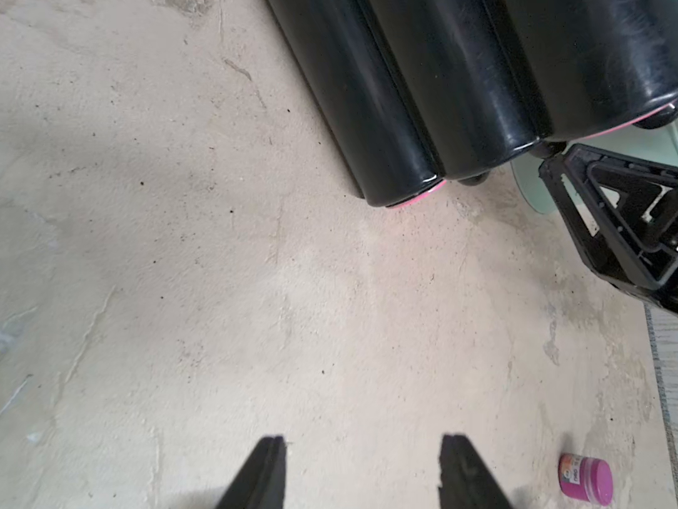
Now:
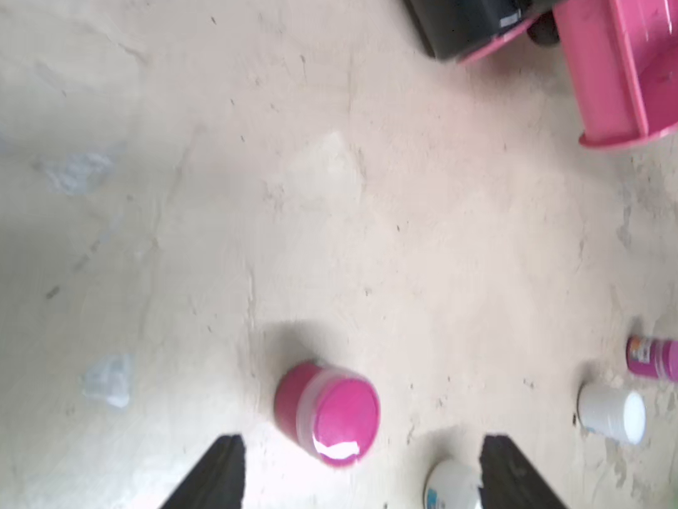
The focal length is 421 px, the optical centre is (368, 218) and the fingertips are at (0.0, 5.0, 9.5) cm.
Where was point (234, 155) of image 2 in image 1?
[151, 316]
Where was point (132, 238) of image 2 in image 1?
[26, 419]
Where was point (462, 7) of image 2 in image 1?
[389, 168]
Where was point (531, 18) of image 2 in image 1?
[447, 179]
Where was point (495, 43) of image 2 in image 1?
[419, 197]
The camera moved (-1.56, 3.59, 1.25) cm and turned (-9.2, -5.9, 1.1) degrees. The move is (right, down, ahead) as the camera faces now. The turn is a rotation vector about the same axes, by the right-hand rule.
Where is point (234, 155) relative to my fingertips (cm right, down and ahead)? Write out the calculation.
Same point in image 1: (151, 316)
Lens distortion: small, but non-square pixels can throw off triangulation
Estimated depth ≈ 17.9 cm
Right of the camera ≈ -5.7 cm
Down from the camera ≈ -2.5 cm
From the fingertips = (right, down, depth) − fingertips = (-5.7, -2.5, 17.9) − (0.0, 5.0, 9.5) = (-5.7, -7.5, 8.4) cm
Would the fingertips close on that exact spot? no
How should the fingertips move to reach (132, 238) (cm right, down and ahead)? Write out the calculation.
Same point in image 1: (26, 419)
Lens distortion: small, but non-square pixels can throw off triangulation
Estimated depth ≈ 15.3 cm
Right of the camera = (x − centre x) × depth / focal length = (132 − 368) × 15.3 / 421 = -8.6 cm
Down from the camera = (y − centre y) × depth / focal length = (238 − 218) × 15.3 / 421 = 0.7 cm
From the fingertips = (right, down, depth) − fingertips = (-8.6, 0.7, 15.3) − (0.0, 5.0, 9.5) = (-8.6, -4.3, 5.8) cm
Would the fingertips close on that exact spot? no
